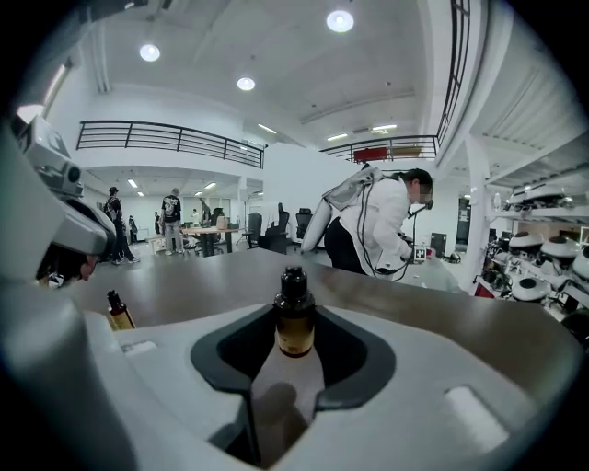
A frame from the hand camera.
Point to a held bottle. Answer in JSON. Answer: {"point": [295, 316]}
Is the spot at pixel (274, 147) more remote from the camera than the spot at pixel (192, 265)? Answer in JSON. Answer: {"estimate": true}
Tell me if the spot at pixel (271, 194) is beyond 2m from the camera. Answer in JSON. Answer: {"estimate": true}
